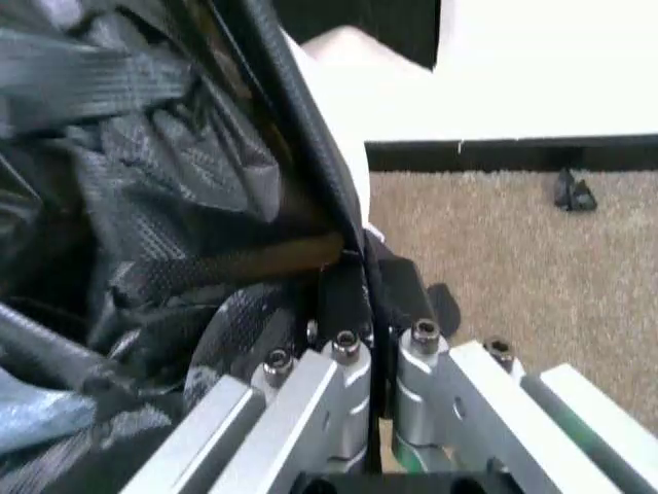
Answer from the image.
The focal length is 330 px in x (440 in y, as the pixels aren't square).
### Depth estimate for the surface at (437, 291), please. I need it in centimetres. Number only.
45.5

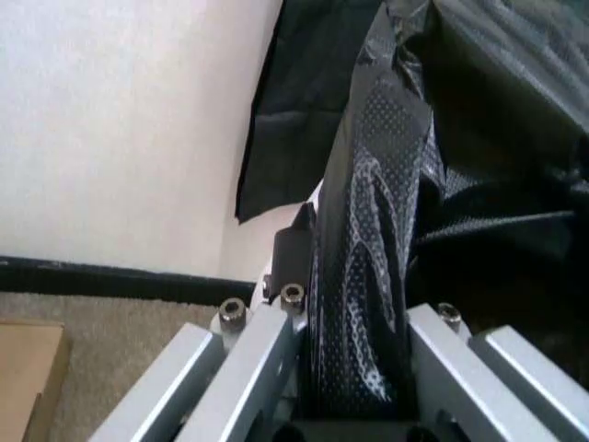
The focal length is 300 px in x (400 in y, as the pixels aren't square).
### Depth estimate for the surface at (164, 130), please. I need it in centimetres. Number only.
36.0

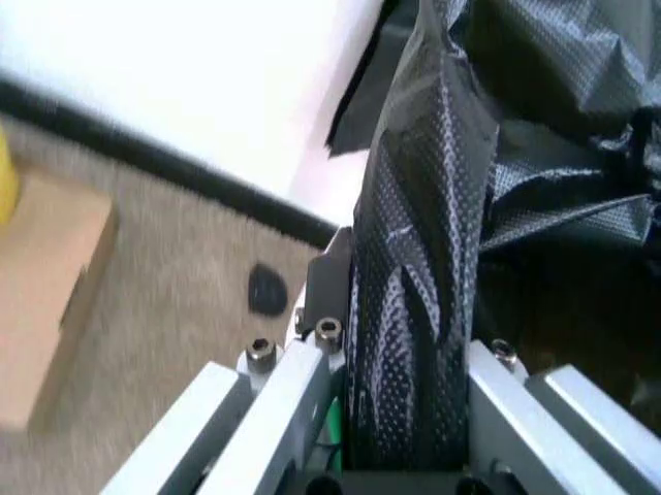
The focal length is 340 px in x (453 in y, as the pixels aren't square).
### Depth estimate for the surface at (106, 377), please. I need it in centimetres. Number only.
35.9

